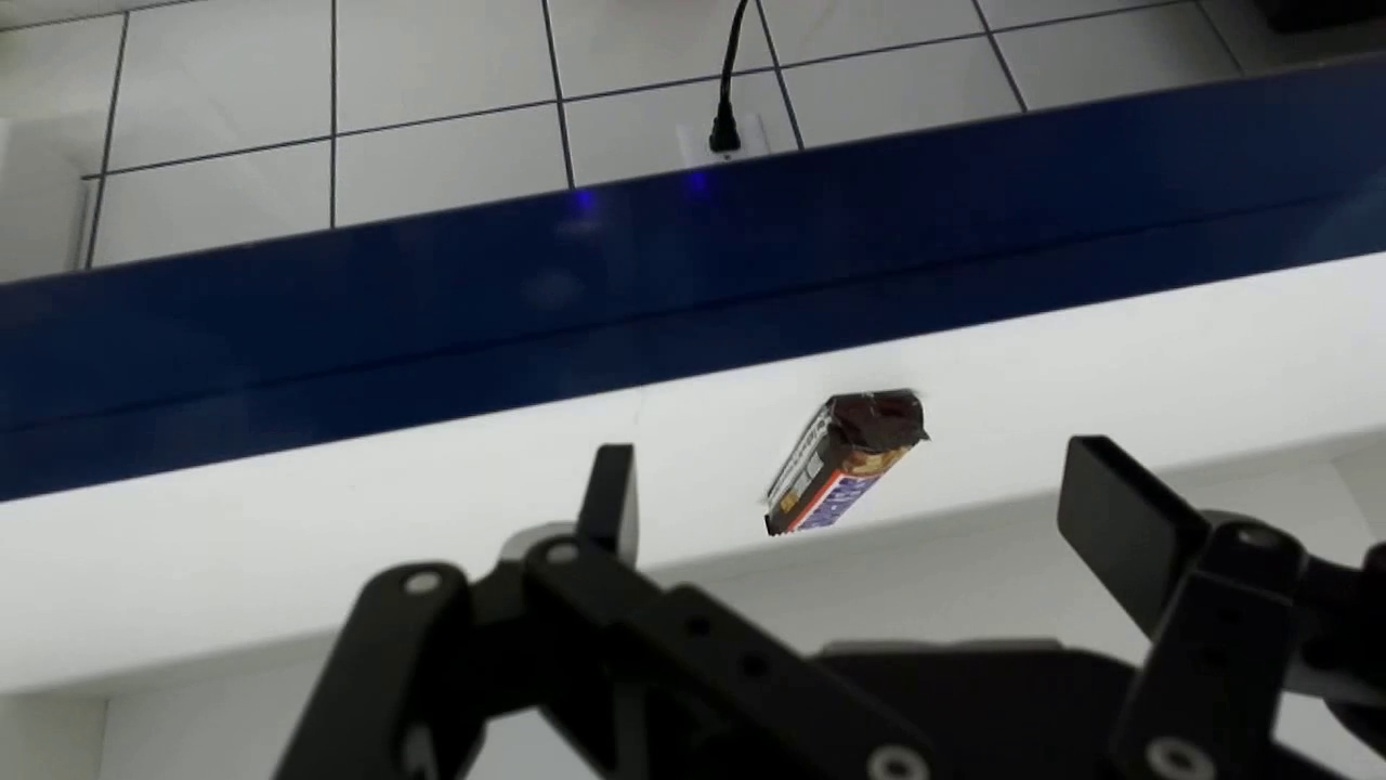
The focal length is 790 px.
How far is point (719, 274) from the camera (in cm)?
24.0
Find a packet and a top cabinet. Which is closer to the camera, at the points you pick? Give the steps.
Packet: pixel (841, 469), depth ≈ 26.0 cm
Top cabinet: pixel (325, 358), depth ≈ 23.1 cm
Depths: 23.1 < 26.0
Closer: top cabinet
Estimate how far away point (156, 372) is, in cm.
23.0
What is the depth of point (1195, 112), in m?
0.26
